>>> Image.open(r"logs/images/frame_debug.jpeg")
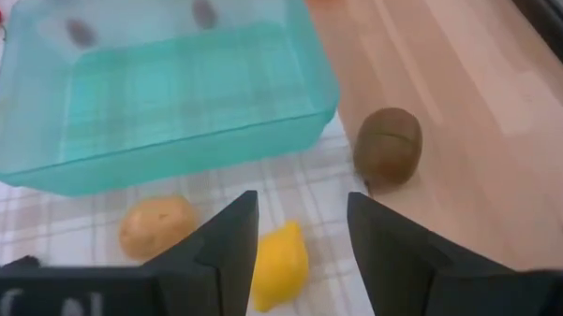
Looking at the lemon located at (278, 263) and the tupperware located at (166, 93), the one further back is the tupperware.
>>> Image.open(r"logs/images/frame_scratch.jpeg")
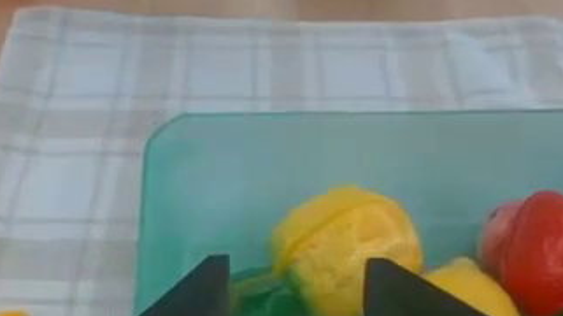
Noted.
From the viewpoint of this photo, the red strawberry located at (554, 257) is 20 centimetres away.
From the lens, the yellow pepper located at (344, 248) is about 20 centimetres away.
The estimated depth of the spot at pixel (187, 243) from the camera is 25 centimetres.
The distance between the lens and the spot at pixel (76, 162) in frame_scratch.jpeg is 27 centimetres.
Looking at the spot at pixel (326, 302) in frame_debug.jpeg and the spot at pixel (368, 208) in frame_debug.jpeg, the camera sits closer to the spot at pixel (368, 208) in frame_debug.jpeg.
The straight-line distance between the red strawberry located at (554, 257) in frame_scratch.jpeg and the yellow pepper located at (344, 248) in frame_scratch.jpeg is 7 centimetres.
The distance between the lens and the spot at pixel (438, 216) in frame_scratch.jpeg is 26 centimetres.
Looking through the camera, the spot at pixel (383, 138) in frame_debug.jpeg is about 24 centimetres away.
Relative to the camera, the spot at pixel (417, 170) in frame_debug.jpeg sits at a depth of 26 centimetres.
